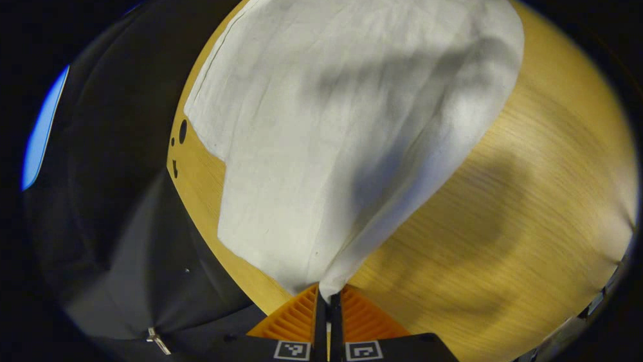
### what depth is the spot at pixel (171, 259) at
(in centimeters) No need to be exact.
36 centimeters

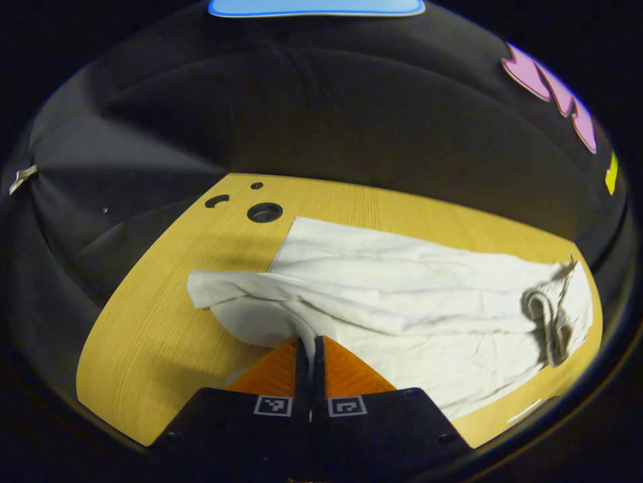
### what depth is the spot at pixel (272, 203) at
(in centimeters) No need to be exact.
33 centimeters

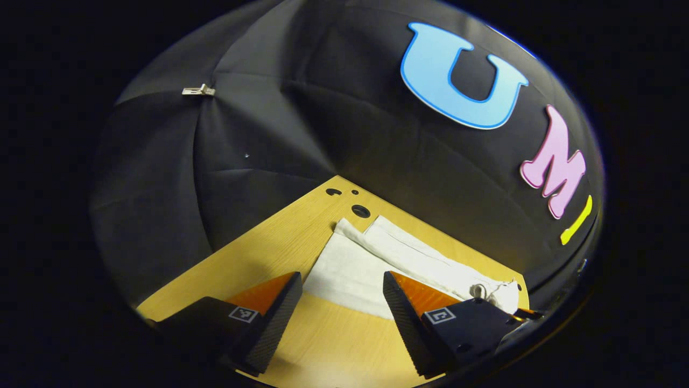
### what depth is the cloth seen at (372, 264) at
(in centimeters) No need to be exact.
31 centimeters

